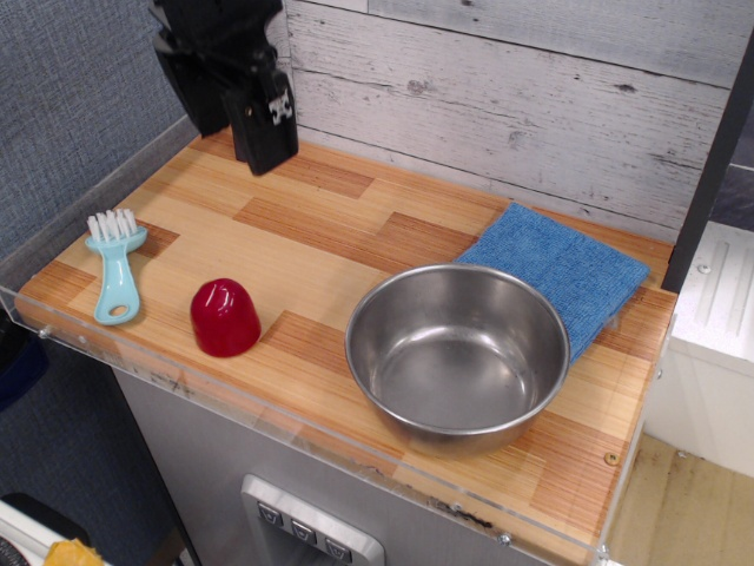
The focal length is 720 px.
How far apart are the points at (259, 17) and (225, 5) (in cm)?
1.9
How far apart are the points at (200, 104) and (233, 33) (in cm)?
6.5
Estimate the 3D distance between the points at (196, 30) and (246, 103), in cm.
3.7
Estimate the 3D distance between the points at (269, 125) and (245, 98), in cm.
2.9
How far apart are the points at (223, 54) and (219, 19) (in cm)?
1.8
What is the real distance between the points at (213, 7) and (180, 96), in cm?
7.0
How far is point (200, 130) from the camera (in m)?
0.384
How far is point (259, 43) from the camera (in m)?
0.312
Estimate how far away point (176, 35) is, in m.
0.330
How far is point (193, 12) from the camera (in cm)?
30.6
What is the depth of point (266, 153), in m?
0.349
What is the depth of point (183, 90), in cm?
36.6
